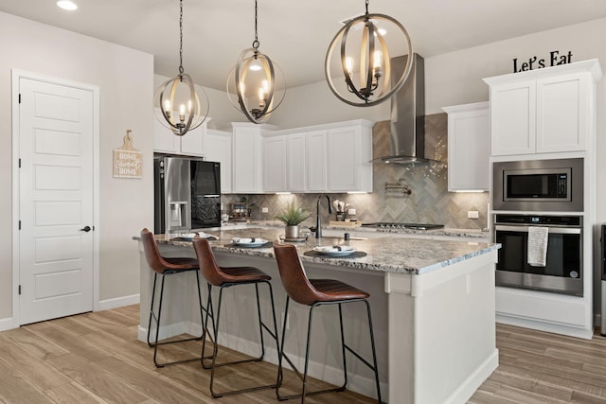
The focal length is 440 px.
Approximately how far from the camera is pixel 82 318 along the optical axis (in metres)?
4.50

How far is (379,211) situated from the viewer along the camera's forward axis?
583 cm

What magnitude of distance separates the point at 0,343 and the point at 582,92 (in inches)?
216

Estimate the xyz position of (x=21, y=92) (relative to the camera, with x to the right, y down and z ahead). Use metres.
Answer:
(-2.71, -1.06, 4.20)

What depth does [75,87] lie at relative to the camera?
458cm

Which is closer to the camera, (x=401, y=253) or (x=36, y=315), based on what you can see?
(x=401, y=253)

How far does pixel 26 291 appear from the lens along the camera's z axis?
4.25 meters

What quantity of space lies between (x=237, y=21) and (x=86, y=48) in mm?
1735

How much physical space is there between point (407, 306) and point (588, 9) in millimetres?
3663

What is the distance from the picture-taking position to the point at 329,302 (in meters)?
2.29

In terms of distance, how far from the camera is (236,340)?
3488mm

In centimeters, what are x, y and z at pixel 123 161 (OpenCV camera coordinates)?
(-204, -46, 496)

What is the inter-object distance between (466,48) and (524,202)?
79.2 inches

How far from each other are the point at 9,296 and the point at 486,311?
4.20m

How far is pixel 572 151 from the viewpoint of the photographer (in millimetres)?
3900

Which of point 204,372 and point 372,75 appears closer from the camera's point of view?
point 372,75

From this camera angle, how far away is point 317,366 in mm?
2947

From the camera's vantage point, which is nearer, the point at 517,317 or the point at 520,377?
the point at 520,377

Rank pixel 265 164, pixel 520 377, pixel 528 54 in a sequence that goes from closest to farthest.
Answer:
pixel 520 377, pixel 528 54, pixel 265 164

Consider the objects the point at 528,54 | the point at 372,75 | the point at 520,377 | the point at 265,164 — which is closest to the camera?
the point at 372,75

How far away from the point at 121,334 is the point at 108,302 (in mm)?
1028

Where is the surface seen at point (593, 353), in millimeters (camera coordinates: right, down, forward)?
(2310, 1206, 3475)

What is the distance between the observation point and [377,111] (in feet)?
19.3
